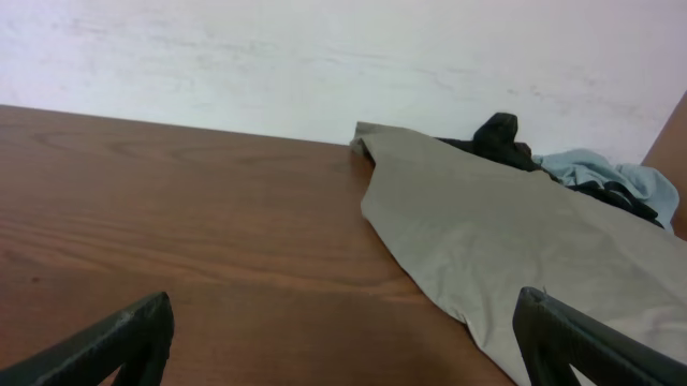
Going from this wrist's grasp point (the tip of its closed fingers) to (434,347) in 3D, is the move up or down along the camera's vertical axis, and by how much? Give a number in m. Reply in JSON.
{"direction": "down", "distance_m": 0.094}

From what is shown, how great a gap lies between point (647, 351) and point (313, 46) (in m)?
0.54

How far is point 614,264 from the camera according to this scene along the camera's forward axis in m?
0.34

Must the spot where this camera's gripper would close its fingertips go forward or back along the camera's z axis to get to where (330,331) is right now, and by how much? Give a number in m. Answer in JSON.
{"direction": "forward", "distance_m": 0.191}

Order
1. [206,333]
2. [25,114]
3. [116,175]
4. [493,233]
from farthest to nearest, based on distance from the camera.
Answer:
[25,114] > [116,175] > [493,233] > [206,333]

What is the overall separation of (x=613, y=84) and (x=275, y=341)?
0.63 metres

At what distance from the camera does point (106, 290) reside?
0.29 m

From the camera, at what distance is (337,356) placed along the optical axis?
26.7 cm

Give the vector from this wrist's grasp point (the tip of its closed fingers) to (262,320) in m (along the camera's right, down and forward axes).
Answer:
(-0.064, 0.071, 0.192)

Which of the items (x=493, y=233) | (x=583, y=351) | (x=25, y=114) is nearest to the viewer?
(x=583, y=351)

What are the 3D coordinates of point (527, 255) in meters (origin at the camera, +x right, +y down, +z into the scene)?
(0.190, 0.065, 0.351)

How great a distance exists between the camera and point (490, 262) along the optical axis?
1.130 ft

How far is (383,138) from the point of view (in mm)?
538

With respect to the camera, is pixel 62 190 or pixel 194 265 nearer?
pixel 194 265

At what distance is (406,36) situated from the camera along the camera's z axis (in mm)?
522

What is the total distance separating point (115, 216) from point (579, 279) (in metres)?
0.47

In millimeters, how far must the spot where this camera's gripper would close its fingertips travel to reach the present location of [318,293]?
233

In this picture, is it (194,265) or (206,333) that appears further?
(194,265)

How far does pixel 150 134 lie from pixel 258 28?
243 mm

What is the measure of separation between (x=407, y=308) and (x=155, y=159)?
40.0 cm

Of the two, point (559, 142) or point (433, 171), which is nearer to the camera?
point (433, 171)

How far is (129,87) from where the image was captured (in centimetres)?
56.6

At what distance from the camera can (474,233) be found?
38.1cm

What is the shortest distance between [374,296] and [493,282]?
0.11m

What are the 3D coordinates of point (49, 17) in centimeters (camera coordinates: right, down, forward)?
(-43.4, -26.0, 51.6)

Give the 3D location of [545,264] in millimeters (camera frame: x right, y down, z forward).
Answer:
(202, 72, 340)

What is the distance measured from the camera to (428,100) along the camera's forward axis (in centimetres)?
56.8
